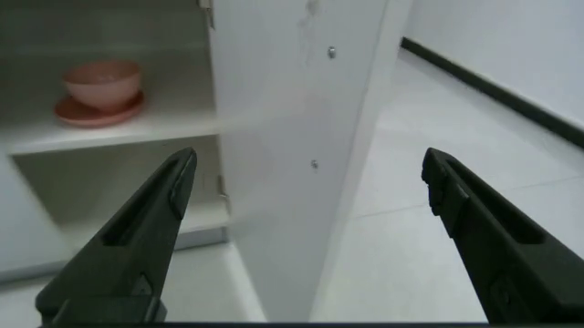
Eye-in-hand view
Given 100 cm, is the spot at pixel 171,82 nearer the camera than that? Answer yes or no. Yes.
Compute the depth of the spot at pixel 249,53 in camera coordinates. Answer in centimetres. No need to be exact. 35 cm.
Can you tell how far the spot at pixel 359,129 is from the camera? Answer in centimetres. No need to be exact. 20 cm.
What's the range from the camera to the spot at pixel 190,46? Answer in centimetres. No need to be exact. 89 cm.
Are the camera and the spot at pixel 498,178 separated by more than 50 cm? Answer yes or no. Yes.
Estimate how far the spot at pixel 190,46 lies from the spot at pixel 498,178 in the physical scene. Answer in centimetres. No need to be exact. 130 cm.
